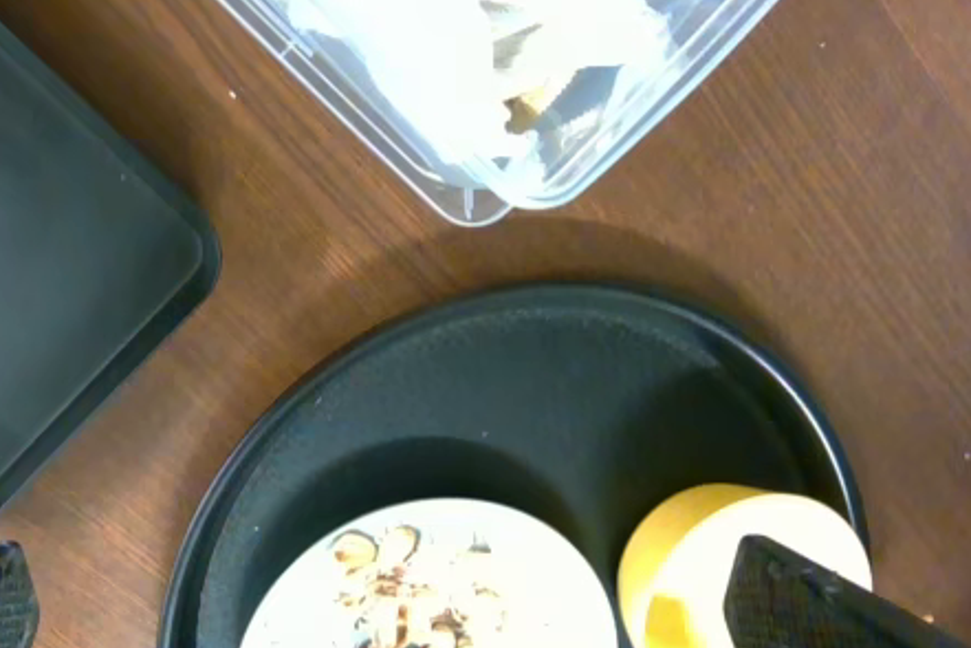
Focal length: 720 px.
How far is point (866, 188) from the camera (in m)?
0.367
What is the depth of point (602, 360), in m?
0.348
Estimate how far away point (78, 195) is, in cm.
29.6
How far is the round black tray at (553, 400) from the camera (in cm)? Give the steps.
Real span ≈ 30.5 cm
Opposite edges: (179, 557), (793, 380)
Span in the image = √((793 - 179)² + (557 - 380)²) = 639 px
Depth = focal length · real span / span in the image = 720 · 30.5 / 639 = 34.4 cm
